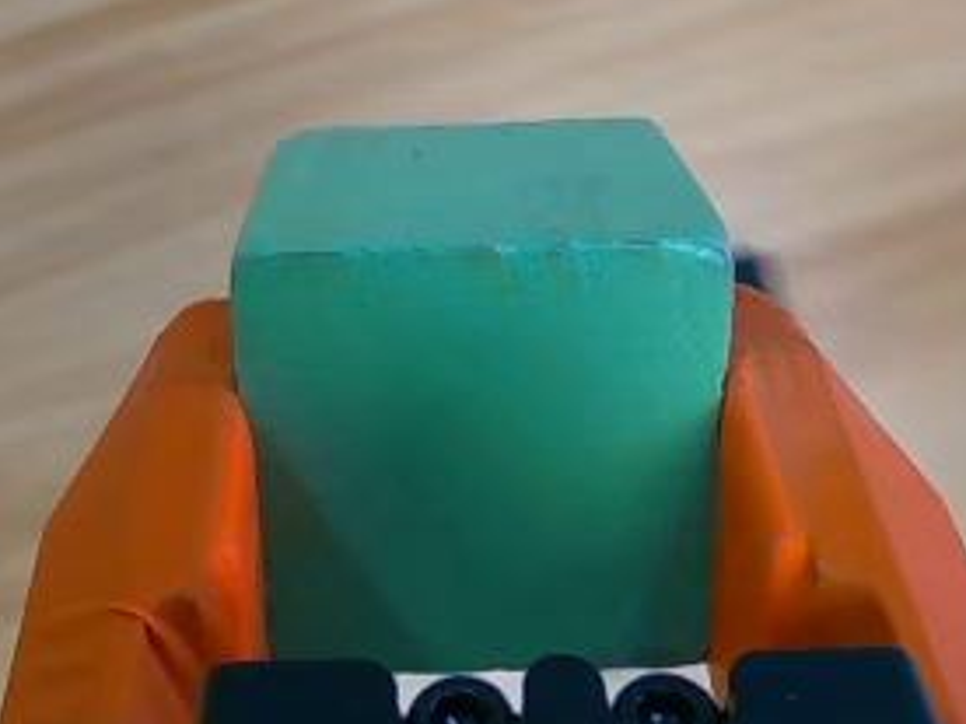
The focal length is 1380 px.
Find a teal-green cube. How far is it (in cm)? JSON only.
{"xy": [477, 306], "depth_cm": 11.7}
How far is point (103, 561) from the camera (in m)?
0.102
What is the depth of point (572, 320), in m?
0.118
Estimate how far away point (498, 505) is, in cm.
12.4
